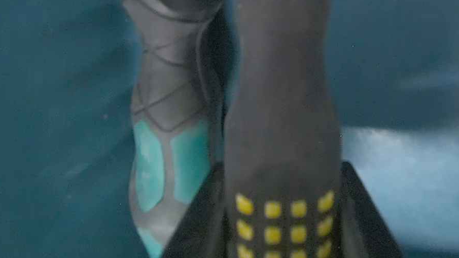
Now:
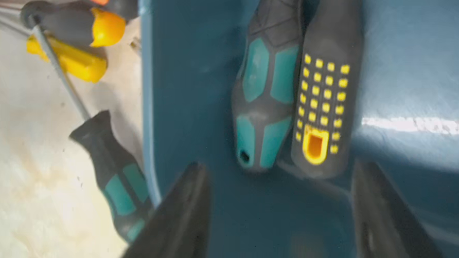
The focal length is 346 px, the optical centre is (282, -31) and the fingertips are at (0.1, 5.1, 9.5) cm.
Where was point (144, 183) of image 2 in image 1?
out of view
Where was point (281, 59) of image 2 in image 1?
[181, 147]
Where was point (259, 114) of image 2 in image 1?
[165, 227]
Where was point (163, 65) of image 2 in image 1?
out of view
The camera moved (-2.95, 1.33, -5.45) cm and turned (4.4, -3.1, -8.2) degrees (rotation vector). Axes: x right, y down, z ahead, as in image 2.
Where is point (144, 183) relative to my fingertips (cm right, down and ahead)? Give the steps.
In image 1: out of view, so can't triangulate
Depth by eye ~ 22.6 cm
Right of the camera ~ -9.0 cm
Down from the camera ~ 13.0 cm
From the fingertips = (right, down, depth) - fingertips = (-9.0, 13.0, 22.6) - (0.1, 5.1, 9.5) = (-9.1, 7.9, 13.1) cm
Between the fingers? no
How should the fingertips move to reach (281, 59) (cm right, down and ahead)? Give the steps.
In image 1: (181, 147)
Lens distortion: small
With the camera's turn undone = (181, 147) rotated by (-4.4, 3.1, 8.2) degrees = (170, 163)
Parallax in x = 170 - 281 = -111 px
Pixels from centre = 170 - 282 = -112 px
Depth = (focal length * move right - pixels from centre * move ahead) / parallax = (346 * (-2.95) - (-112) * (-5.45)) / (-111) = (-1020.7 - 610.4) / (-111) = -1631.1 / (-111) = 14.7 cm
Right of the camera ~ 0.0 cm
Down from the camera ~ 3.6 cm
From the fingertips = (right, down, depth) - fingertips = (0.0, 3.6, 14.7) - (0.1, 5.1, 9.5) = (-0.1, -1.5, 5.2) cm
Between the fingers? no
